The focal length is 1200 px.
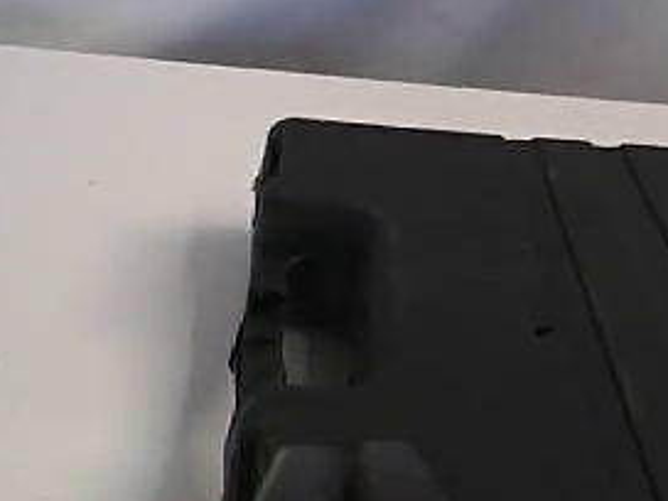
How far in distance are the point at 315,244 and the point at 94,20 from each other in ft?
1.530

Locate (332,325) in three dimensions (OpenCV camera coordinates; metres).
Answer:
(0.000, 0.029, 0.466)

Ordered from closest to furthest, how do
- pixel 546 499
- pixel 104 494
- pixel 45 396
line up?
pixel 546 499
pixel 104 494
pixel 45 396

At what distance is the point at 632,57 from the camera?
88.5 centimetres

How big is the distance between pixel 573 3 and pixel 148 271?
47.4cm

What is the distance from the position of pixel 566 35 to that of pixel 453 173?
17.08 inches

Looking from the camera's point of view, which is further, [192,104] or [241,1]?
[241,1]

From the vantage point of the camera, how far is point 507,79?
88.9cm

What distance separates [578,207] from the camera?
0.465 m

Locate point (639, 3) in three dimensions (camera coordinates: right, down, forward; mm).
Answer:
(218, -176, 864)

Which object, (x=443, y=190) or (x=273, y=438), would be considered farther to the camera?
(x=443, y=190)

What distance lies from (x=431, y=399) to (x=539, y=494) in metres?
0.045

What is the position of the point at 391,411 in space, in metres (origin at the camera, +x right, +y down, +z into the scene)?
(0.016, 0.046, 0.344)

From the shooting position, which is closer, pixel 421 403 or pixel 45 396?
pixel 421 403

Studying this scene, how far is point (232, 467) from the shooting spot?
0.326 meters

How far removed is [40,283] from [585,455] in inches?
9.68

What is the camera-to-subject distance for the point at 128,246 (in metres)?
0.517

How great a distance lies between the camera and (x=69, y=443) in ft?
1.346

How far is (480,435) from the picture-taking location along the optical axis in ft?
1.115

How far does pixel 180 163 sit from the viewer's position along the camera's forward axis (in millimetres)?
585

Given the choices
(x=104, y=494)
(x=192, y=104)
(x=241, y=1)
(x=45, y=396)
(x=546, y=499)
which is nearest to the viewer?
(x=546, y=499)

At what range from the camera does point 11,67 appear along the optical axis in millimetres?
665

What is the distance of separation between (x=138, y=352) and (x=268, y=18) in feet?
1.445
